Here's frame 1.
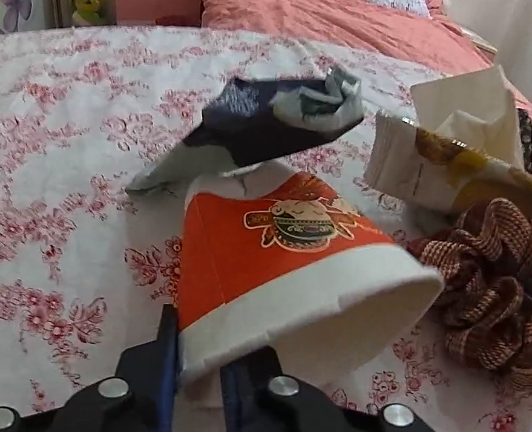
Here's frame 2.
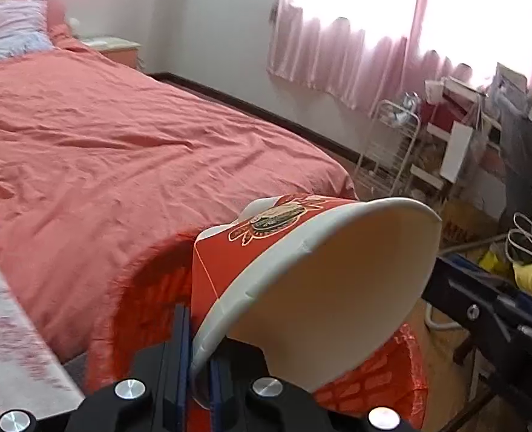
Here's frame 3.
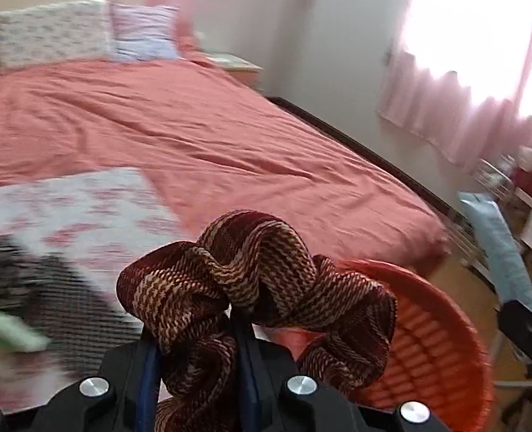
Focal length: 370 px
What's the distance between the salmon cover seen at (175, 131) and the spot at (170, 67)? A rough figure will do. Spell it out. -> thirty-three inches
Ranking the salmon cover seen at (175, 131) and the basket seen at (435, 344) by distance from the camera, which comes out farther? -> the salmon cover
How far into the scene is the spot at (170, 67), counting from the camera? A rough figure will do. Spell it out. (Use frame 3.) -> seventy-five inches
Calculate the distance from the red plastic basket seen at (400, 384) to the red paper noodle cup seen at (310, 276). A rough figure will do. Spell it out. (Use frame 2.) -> eight inches
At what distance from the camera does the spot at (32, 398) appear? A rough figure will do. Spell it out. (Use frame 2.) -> seven inches
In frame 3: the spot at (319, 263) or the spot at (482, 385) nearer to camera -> the spot at (319, 263)
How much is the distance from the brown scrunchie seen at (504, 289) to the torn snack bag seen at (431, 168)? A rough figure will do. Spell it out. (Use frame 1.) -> three inches
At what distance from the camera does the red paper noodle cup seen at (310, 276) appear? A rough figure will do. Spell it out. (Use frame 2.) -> six inches
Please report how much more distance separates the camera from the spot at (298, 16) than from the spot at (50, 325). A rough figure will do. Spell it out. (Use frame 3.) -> one hundred five inches
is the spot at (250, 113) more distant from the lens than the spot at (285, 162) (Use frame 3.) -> yes
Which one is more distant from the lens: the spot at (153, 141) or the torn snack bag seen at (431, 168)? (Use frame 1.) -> the spot at (153, 141)
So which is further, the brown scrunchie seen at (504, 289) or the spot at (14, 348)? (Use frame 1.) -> the brown scrunchie seen at (504, 289)
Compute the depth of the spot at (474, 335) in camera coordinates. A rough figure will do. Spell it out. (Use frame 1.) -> five inches
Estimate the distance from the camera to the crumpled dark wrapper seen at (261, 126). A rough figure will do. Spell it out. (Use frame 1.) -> five inches
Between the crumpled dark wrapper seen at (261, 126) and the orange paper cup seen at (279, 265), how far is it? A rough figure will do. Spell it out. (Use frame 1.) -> two inches
